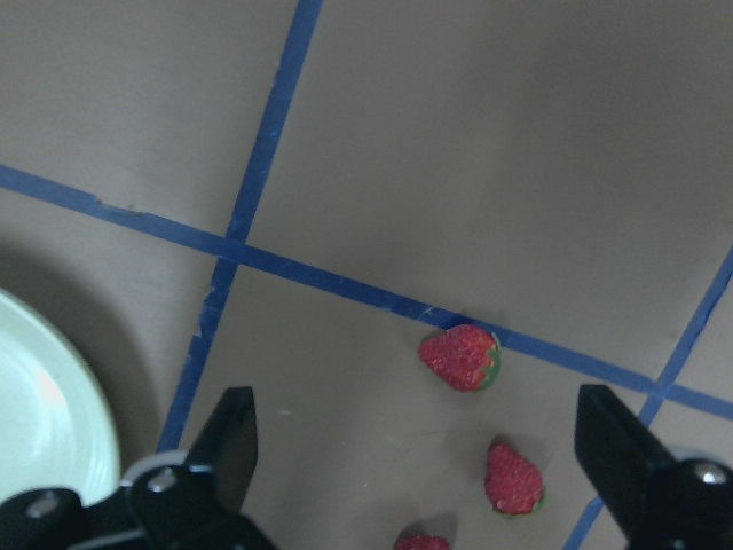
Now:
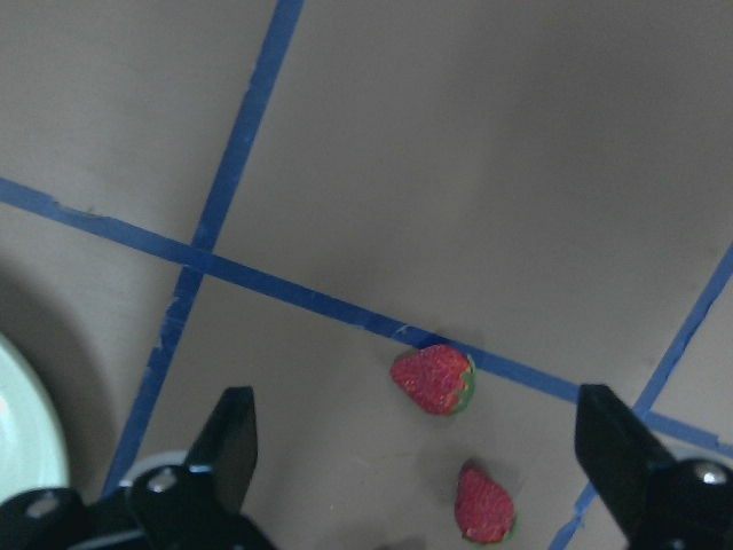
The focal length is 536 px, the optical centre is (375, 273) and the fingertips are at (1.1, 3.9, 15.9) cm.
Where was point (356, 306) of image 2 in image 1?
[383, 290]
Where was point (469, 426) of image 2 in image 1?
[496, 402]
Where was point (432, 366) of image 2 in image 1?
[458, 345]
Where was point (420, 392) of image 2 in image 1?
[448, 370]
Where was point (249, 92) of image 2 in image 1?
[274, 89]
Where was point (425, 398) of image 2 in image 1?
[452, 375]
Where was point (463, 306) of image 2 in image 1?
[485, 287]
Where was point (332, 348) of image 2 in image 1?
[362, 332]
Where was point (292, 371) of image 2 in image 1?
[324, 355]
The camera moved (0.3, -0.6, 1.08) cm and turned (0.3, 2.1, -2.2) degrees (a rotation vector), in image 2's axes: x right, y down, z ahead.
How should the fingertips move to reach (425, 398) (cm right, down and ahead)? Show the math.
Same point in image 1: (452, 375)
Lens distortion: small
Without the rotation = (452, 375) rotated by (-0.3, -2.1, 2.2) degrees = (428, 380)
Shift in y = 380 - 398 = -18 px
Pixels from centre = 380 - 273 = 107 px
Depth = (focal length * move down - pixels from centre * move ahead) / shift = (536 * (-0.6) - 107 * 1.08) / (-18) = (-321.6 - 115.56) / (-18) = -437.16 / (-18) = 24.3 cm
Right of the camera = (x - centre x) * depth / focal length = (425 - 375) * 24.3 / 536 = 2.3 cm
Down from the camera = (y - centre y) * depth / focal length = (398 - 273) * 24.3 / 536 = 5.7 cm
Offset = (right, down, depth) - fingertips = (2.3, 5.7, 24.3) - (1.1, 3.9, 15.9) = (1.2, 1.8, 8.4) cm
If I closed now, would that point be between the fingertips? no
